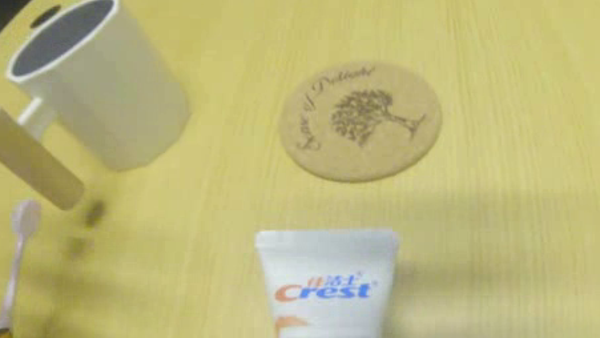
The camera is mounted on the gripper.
Camera-to-coaster range? (Unit: mm) Digits only. -> 221
teleop here, will the coaster fit between the pads at 200 mm open? Write 1 for yes and 0 for no. -> 1
Nearer to camera: the toothpaste, or the cup? -> toothpaste
